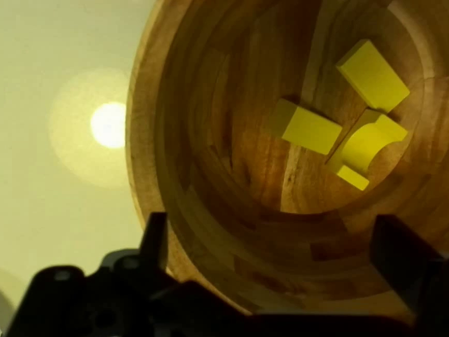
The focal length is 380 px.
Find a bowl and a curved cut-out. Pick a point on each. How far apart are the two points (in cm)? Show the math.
Bowl: pixel (271, 221), depth ~ 35.3 cm
Curved cut-out: pixel (375, 132), depth ~ 32.3 cm
Gap across the image ~ 11.3 cm
Depth gap = 35.3 - 32.3 = 3.0 cm
Total distance = sqrt(gap across the image**2 + depth gap**2) = sqrt(11.3**2 + 3.0**2) = 11.7 cm
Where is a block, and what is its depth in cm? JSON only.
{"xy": [373, 78], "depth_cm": 31.0}
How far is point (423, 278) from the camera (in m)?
0.125
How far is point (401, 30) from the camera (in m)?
0.309
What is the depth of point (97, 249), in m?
0.378
